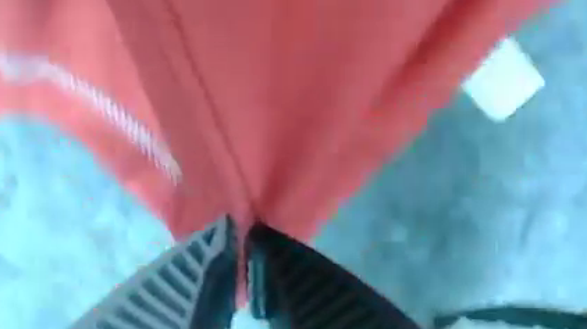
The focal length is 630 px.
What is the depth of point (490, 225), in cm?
20.0
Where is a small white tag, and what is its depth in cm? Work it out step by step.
Location: (505, 81)
Endpoints: (478, 106), (527, 57)
Apparent size = √((527 - 478)² + (106 - 57)²) = 69 px
Real size ≈ 1.9 cm
Depth = focal length × real size / apparent size = 630 × 1.9 / 69 = 17.3 cm
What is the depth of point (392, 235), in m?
0.196
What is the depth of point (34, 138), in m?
0.177
